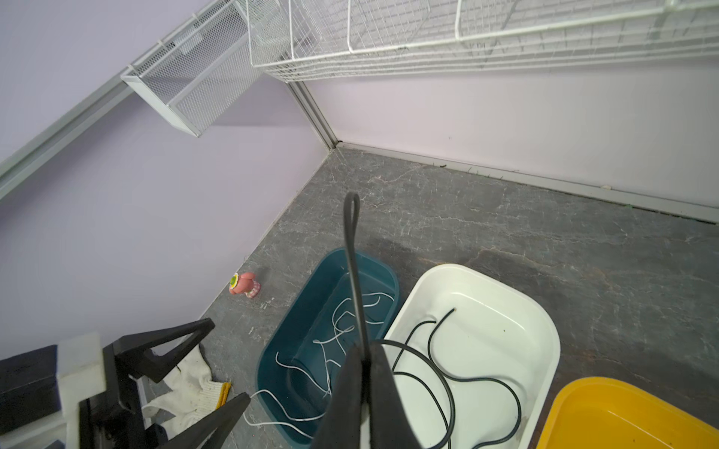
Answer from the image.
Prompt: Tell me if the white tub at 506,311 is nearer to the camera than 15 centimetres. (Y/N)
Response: N

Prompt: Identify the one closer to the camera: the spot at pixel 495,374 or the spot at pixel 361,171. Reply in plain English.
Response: The spot at pixel 495,374 is the nearer one.

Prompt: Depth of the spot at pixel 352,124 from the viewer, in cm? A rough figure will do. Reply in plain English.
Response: About 68 centimetres from the camera.

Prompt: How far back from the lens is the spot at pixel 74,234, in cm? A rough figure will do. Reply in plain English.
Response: Looks like 46 centimetres.

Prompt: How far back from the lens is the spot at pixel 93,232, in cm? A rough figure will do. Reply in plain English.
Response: It's roughly 47 centimetres from the lens.

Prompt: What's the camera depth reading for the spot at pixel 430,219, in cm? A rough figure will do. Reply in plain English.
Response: Somewhere near 48 centimetres.

